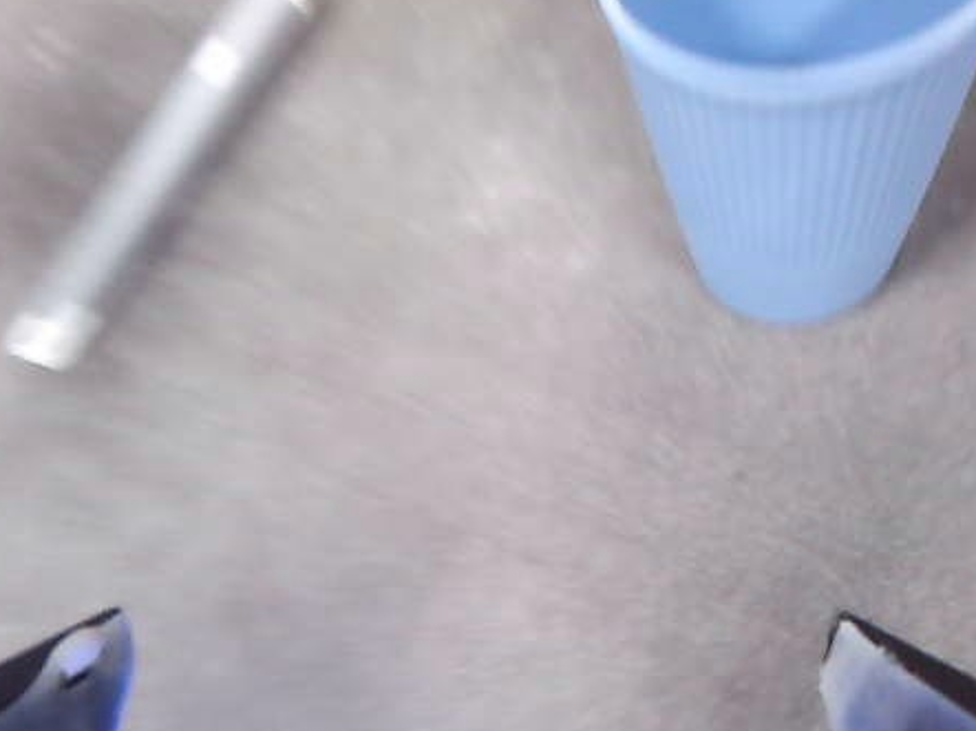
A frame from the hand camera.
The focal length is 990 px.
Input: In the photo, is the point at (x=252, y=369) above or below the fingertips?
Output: Above
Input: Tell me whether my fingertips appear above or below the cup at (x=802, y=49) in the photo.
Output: Below
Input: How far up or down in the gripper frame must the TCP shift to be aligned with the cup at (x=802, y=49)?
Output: Up 2.9 inches
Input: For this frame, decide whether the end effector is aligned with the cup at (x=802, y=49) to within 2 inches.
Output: No
